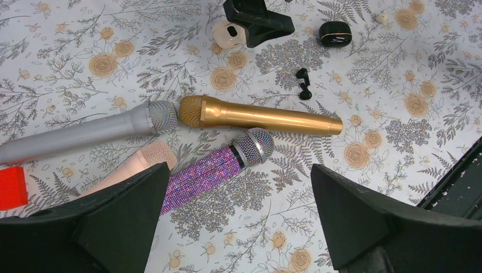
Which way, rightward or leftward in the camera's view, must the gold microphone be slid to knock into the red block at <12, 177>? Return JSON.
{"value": "leftward"}
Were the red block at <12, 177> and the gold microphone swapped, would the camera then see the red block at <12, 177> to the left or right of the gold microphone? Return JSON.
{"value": "right"}
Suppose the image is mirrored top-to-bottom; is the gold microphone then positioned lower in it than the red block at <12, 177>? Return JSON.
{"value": "yes"}
